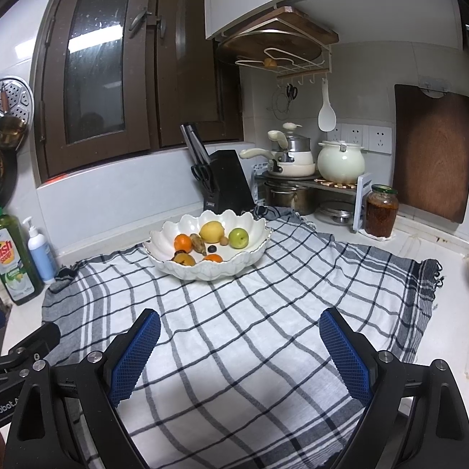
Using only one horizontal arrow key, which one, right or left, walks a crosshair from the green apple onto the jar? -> right
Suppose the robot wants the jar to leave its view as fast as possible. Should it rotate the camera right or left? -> left
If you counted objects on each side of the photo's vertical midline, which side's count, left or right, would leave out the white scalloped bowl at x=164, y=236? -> right
